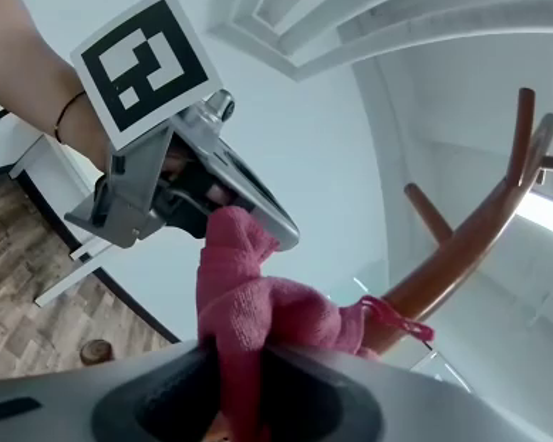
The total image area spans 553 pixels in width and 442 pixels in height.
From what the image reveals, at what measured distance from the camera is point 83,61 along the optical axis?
0.07 m

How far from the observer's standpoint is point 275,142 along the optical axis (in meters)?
1.36

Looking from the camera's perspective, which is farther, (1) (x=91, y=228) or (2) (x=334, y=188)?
(2) (x=334, y=188)

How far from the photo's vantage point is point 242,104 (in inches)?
46.88

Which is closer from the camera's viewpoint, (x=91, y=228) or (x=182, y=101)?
(x=182, y=101)

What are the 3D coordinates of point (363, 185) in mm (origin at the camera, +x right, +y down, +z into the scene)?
(739, -302, 1799)

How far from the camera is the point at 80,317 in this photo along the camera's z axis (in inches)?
35.04

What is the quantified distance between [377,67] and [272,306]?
81.66 inches

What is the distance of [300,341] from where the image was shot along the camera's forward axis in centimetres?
10.0

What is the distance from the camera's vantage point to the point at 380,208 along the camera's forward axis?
6.543ft

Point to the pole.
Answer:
[469,248]

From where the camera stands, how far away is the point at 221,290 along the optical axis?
102mm

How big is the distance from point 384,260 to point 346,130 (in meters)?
1.51

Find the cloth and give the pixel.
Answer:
[248, 314]

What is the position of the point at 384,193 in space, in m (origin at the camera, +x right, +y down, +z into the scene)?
(1.018, -0.256, 1.963)

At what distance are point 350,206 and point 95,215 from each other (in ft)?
6.09

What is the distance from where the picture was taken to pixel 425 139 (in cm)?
196.4

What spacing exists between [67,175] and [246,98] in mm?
1243

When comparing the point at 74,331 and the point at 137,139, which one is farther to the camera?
the point at 74,331
